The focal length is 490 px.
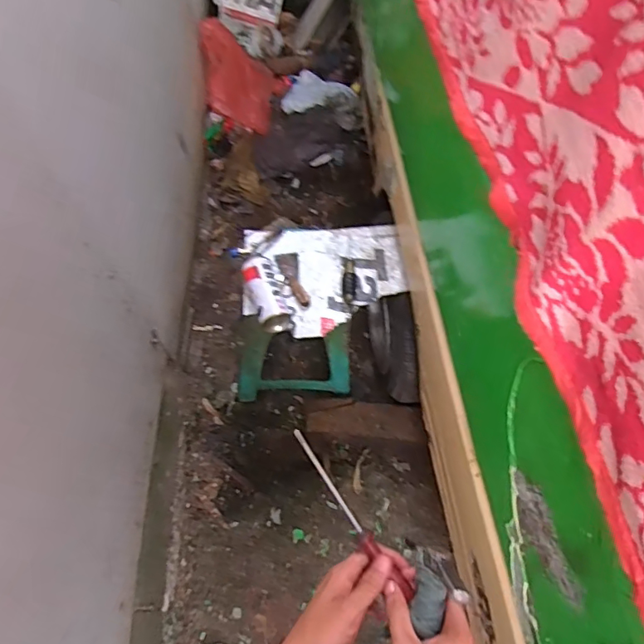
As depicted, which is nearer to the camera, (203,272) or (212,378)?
(212,378)

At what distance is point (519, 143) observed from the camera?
1.782ft

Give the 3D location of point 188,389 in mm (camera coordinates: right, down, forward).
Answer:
(-391, 199, 1450)

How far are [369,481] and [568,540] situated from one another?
877 mm

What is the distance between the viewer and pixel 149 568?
1.15 meters

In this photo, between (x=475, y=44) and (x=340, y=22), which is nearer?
(x=475, y=44)

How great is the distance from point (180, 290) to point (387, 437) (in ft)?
2.33

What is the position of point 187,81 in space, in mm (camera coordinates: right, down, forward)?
(-412, -739, 1517)

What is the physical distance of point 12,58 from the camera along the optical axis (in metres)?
0.73

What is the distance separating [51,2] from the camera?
31.13 inches

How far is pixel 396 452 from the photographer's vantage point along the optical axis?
1444mm

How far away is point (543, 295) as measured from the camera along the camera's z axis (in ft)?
1.59

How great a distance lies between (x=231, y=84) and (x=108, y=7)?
26.19 inches

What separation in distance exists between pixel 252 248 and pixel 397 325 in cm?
38.4

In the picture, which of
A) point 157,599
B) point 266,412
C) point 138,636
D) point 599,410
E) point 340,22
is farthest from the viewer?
point 340,22

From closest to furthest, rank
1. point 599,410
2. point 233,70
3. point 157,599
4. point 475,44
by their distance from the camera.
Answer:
point 599,410 < point 475,44 < point 157,599 < point 233,70

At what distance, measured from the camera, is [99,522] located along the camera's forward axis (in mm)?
867

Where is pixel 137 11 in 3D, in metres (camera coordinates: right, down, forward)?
(-0.437, -0.735, 1.167)

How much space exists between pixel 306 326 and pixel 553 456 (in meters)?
0.63

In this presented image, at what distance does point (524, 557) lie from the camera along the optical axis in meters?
0.62

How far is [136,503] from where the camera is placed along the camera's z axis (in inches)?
41.22

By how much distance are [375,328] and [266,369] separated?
36.2 centimetres
